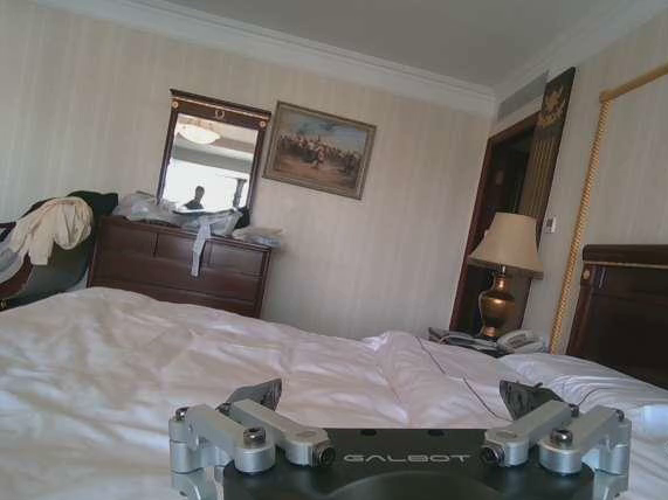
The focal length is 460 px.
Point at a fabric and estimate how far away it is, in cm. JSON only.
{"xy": [61, 222], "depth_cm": 276.1}
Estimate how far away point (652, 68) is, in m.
2.067
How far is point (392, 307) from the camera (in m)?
3.931
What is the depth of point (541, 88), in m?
3.104
